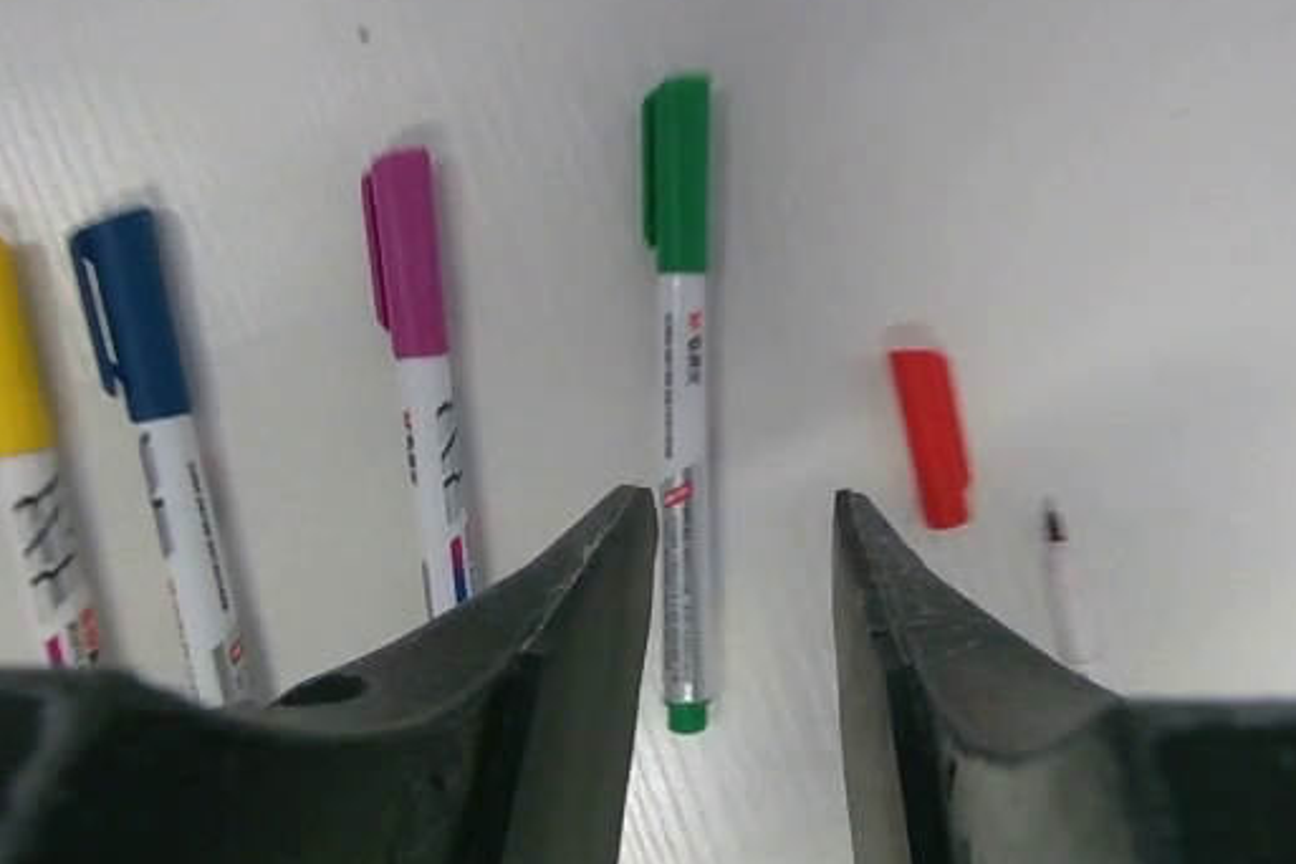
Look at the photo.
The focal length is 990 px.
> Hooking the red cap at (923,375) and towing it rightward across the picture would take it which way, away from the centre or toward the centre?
away from the centre
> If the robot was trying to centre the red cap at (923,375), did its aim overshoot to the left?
yes
